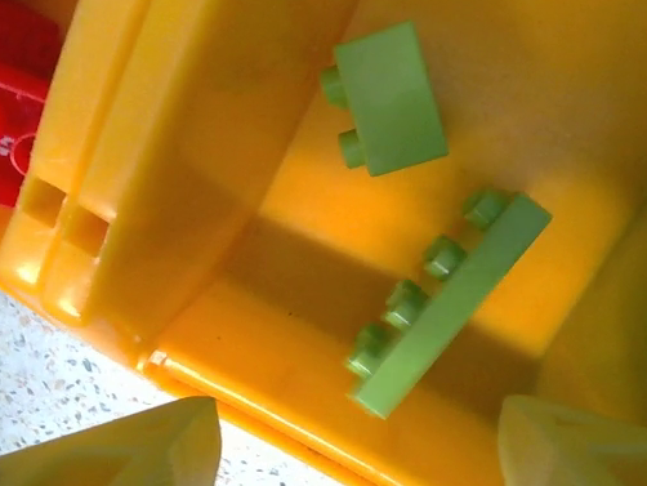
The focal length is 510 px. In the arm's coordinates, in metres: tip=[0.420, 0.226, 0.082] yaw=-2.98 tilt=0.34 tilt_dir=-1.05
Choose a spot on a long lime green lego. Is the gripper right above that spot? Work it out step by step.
Long lime green lego: pixel (391, 362)
Going straight down, the gripper lands at: (373, 356)
Gap right in the image ≈ 0.004 m
Gap up in the image ≈ -0.002 m
Image right, in the arm's axes = (cos(yaw), sin(yaw)) = (cos(-2.98), sin(-2.98)) = (-0.987, -0.161)
Image up, in the arm's axes = (-sin(yaw), cos(yaw)) = (0.161, -0.987)
Move = gap right × image right + gap up × image up = 0.004 × (-0.987, -0.161) + (-0.002) × (0.161, -0.987) = (-0.004, 0.001) m
Target = tip + move = (0.420, 0.226) + (-0.004, 0.001) = (0.416, 0.227) m
Length of the move = √((-0.004)² + 0.001²) = 0.004 m
Lined up (within 0.02 m)? 0.004 < 0.02, so yes
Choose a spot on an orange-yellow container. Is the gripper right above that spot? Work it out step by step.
Orange-yellow container: pixel (192, 227)
Going straight down, the gripper lands at: (373, 356)
Gap right in the image ≈ -0.040 m
Gap up in the image ≈ 0.033 m
Image right, in the arm's axes = (cos(yaw), sin(yaw)) = (cos(-2.98), sin(-2.98)) = (-0.987, -0.161)
Image up, in the arm's axes = (-sin(yaw), cos(yaw)) = (0.161, -0.987)
Move = gap right × image right + gap up × image up = -0.040 × (-0.987, -0.161) + 0.033 × (0.161, -0.987) = (0.045, -0.026) m
Target = tip + move = (0.420, 0.226) + (0.045, -0.026) = (0.465, 0.200) m
Length of the move = √(0.045² + (-0.026)²) = 0.052 m
Lined up (within 0.02 m)? 0.052 ≥ 0.02, so no
